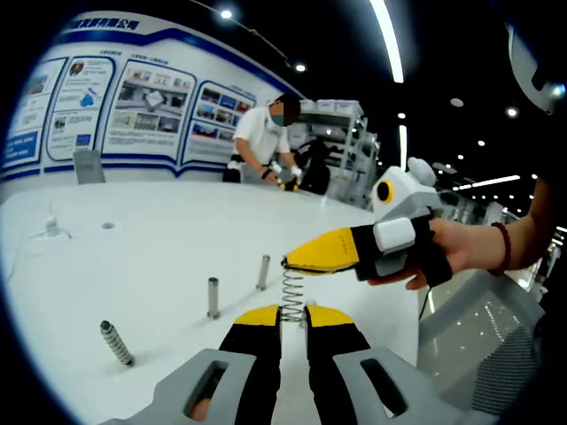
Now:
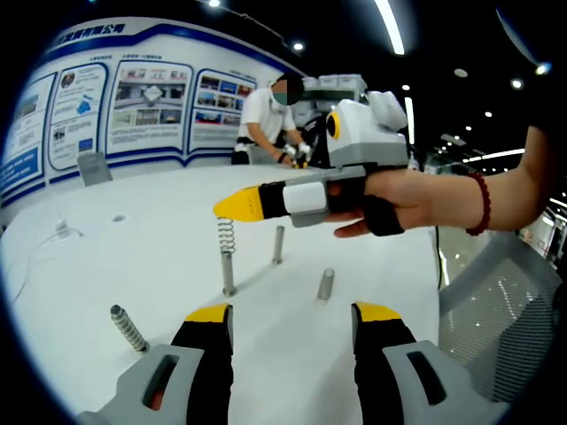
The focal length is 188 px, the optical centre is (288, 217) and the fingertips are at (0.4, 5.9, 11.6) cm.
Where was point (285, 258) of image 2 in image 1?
[269, 286]
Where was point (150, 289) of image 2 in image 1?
[136, 304]
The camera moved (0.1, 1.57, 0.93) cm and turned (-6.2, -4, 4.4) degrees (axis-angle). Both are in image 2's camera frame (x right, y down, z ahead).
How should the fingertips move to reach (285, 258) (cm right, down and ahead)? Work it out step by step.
Match in image 1: (269, 286)
Lens distortion: small
Corrected for the turn = (269, 286) rotated by (6.2, 4, -4.4) degrees = (287, 264)
Shift in y = 264 - 258 = 6 px, too small to triangulate
Depth by eye: about 29.2 cm
Right of the camera: about -0.4 cm
Down from the camera: about 6.6 cm
Offset = (right, down, depth) - fingertips = (-0.4, 6.6, 29.2) - (0.4, 5.9, 11.6) = (-0.8, 0.7, 17.6) cm
Between the fingers? no
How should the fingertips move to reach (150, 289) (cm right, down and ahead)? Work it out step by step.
Match in image 1: (136, 304)
Lens distortion: too large to triangulate
Depth by eye: about 17.6 cm
Right of the camera: about -17.4 cm
Down from the camera: about 9.0 cm
Offset = (right, down, depth) - fingertips = (-17.4, 9.0, 17.6) - (0.4, 5.9, 11.6) = (-17.8, 3.1, 6.0) cm
Between the fingers? no
